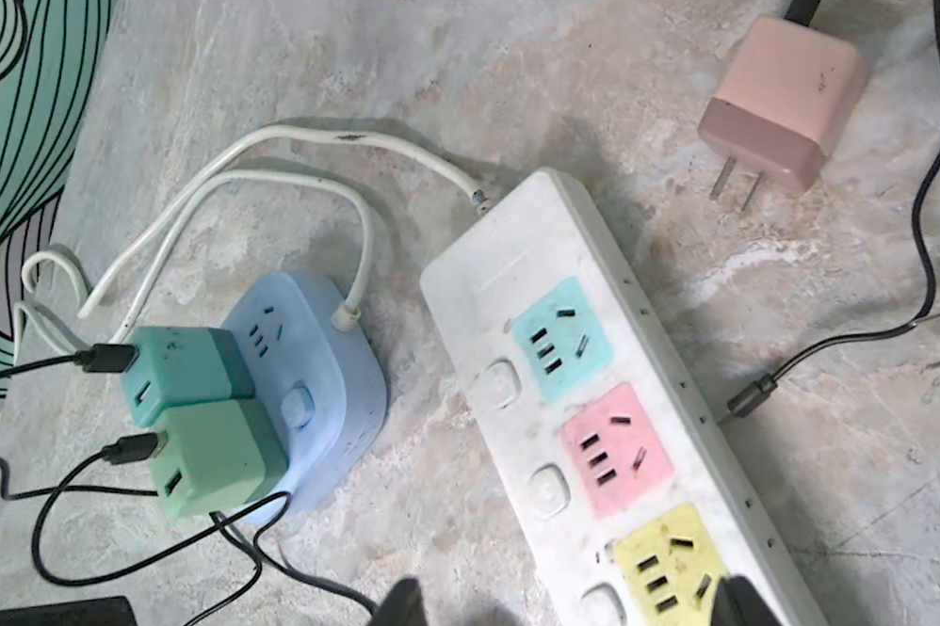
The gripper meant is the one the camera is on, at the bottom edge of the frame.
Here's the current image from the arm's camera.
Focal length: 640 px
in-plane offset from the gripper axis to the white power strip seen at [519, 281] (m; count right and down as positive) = -0.016, 0.032
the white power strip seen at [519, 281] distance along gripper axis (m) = 0.155
